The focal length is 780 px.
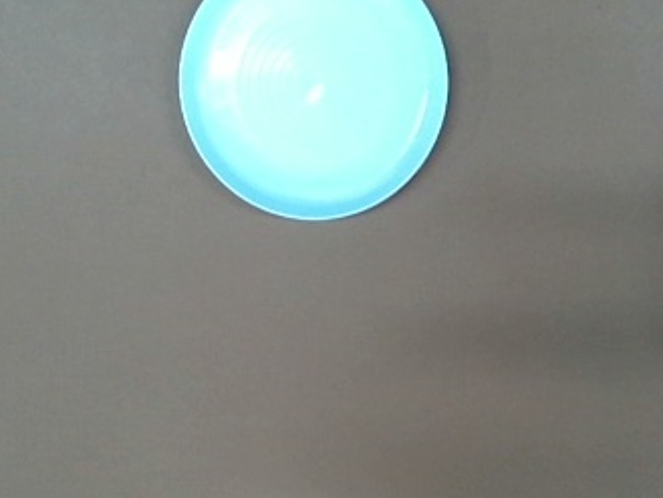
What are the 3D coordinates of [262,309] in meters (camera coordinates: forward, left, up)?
(0.591, 0.051, -0.046)

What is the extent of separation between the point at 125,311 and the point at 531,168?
320 millimetres

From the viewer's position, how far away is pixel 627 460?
594 millimetres

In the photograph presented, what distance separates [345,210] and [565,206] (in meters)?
0.16

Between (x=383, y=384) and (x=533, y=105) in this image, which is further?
(x=383, y=384)

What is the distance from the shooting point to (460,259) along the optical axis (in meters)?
0.58

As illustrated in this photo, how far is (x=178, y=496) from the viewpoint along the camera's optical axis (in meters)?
0.62

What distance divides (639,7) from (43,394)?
0.53 meters

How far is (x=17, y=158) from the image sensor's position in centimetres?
58.3

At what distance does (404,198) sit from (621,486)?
28.6cm

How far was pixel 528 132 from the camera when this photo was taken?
0.56m

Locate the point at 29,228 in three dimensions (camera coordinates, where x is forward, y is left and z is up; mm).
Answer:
(591, 225, 14)

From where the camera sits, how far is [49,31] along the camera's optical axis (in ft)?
1.86

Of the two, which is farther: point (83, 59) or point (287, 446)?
point (287, 446)

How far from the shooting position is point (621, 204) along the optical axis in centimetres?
56.2

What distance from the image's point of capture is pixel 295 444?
607 millimetres
